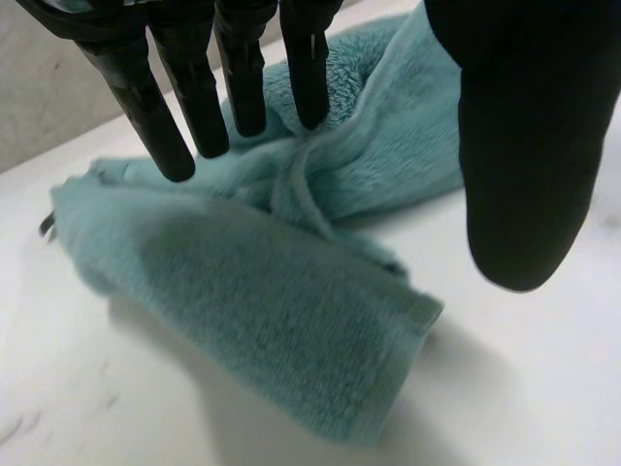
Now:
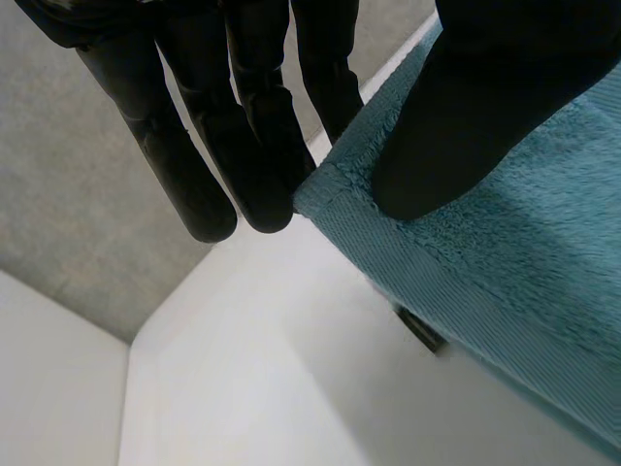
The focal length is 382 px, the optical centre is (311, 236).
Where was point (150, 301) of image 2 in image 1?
out of view
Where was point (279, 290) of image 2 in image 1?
[32, 218]
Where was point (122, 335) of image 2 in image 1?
out of view
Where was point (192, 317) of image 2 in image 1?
out of view
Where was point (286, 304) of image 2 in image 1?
[27, 230]
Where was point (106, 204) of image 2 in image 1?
out of view
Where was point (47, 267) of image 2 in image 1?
out of view
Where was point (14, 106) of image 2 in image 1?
out of view
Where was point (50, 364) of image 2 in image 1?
out of view
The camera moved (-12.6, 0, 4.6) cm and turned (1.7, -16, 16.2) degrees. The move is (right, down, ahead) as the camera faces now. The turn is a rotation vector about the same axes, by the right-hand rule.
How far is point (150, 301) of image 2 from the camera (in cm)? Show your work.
In image 1: out of view, so can't triangulate
Depth ~ 64.7 cm
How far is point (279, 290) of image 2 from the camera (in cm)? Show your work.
In image 1: (32, 218)
Lens distortion: small
Without the rotation = (32, 218) rotated by (-1.7, 16, -16.2) degrees = (176, 285)
Parallax in x = 176 - 279 = -103 px
Pixels from centre = 176 - 311 = -135 px
Depth = (focal length * move right - pixels from centre * move ahead) / parallax = (382 * (-12.6) - (-135) * 4.6) / (-103) = (-4813.2 - (-621)) / (-103) = -4192.2 / (-103) = 40.7 cm
